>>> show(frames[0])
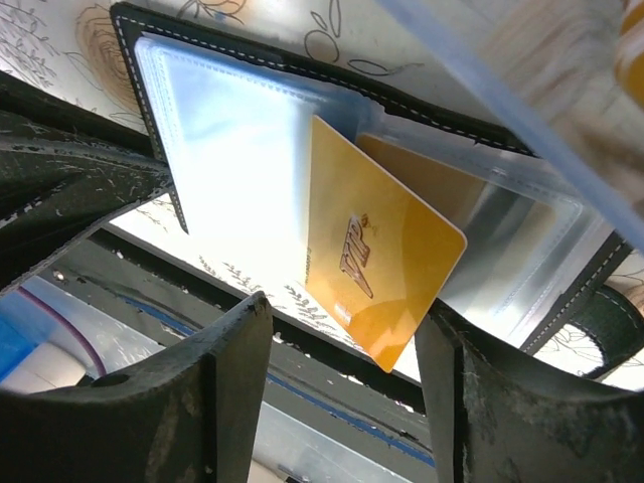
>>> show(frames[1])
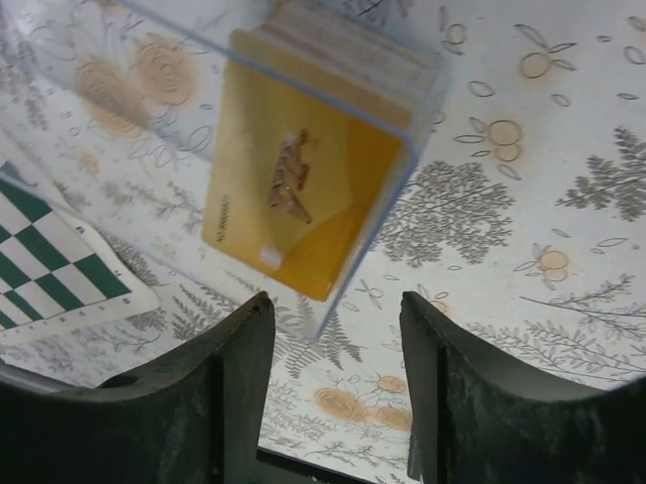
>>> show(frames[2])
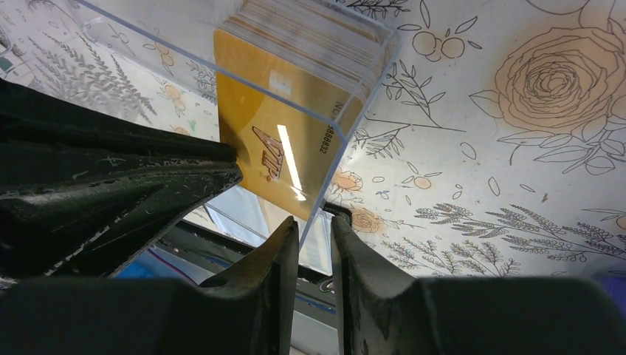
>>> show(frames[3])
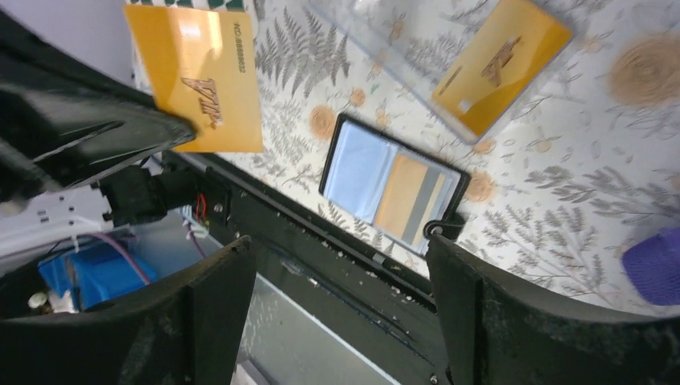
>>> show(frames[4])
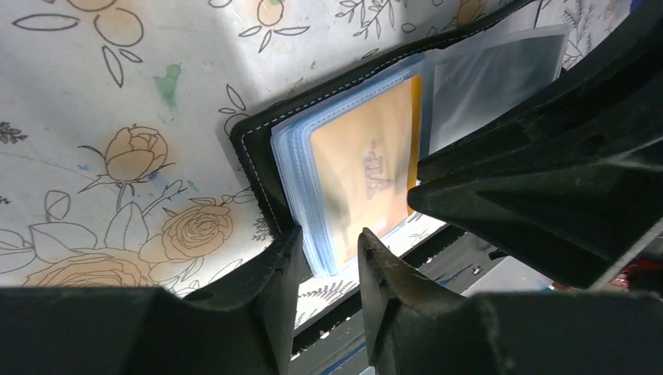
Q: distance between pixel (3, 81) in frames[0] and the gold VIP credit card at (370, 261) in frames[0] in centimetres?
12.1

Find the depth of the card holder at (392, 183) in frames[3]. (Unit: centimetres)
36.1

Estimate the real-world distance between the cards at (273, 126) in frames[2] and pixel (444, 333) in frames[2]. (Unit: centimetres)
10.3

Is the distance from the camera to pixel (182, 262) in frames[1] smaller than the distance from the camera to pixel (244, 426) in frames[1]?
No.

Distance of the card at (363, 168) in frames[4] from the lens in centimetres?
14.8

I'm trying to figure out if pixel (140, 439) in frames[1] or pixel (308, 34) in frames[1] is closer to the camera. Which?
pixel (140, 439) in frames[1]

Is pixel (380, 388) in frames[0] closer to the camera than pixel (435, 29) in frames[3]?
Yes.

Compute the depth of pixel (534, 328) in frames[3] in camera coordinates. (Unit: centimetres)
6.4

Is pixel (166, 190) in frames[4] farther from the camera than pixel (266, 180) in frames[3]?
No.

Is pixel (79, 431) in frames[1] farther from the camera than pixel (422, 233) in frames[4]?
No.

